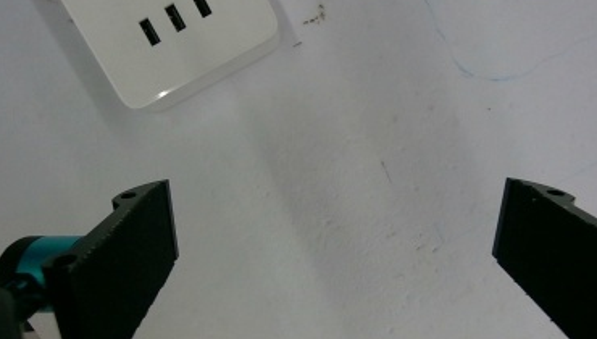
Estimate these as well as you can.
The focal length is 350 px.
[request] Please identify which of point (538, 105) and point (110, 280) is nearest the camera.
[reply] Going with point (110, 280).
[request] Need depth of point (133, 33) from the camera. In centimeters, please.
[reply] Estimated at 16cm.
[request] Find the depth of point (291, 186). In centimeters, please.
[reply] Approximately 21cm.
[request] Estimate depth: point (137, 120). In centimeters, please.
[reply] Close to 20cm.
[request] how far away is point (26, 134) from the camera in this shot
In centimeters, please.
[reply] The camera is 20cm from point (26, 134).
